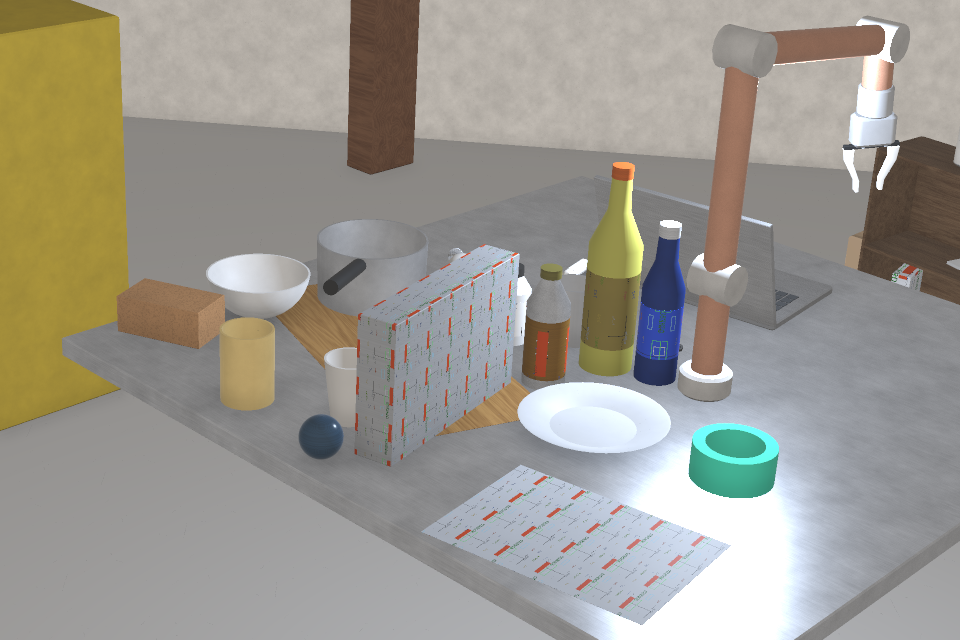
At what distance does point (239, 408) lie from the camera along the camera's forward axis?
216.2 centimetres

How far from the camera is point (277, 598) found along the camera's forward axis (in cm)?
297.9

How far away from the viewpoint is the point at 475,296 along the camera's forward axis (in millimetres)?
2122

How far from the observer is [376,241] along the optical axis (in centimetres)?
258.3

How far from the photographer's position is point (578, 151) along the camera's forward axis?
5.482m

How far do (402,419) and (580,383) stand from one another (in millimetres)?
317

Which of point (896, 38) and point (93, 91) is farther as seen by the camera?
point (93, 91)

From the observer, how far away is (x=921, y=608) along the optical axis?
3.063 metres

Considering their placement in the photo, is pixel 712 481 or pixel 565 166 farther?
pixel 565 166

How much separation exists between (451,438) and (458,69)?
343.7cm

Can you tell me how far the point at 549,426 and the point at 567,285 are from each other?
33.4 centimetres

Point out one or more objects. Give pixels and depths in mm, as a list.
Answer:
- mug (247, 363): 2135 mm

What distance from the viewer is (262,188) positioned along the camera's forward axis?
196.10 inches

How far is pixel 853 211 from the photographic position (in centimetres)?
507.9

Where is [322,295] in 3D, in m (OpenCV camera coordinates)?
(-0.239, -0.037, 2.488)

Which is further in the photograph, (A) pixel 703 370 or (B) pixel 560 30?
(B) pixel 560 30

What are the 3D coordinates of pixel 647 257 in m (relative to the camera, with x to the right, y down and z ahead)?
(0.262, -0.098, 2.567)

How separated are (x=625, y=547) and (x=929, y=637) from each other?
1.295 metres
